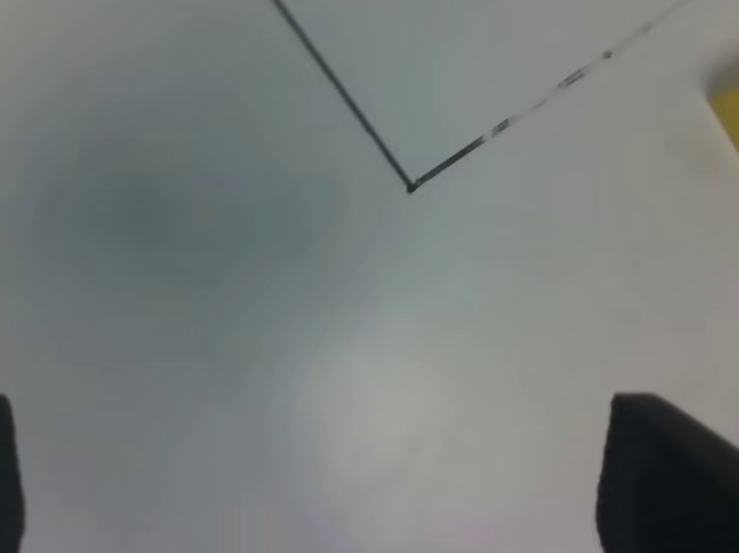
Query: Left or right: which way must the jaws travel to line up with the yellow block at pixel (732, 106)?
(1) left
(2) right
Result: 2
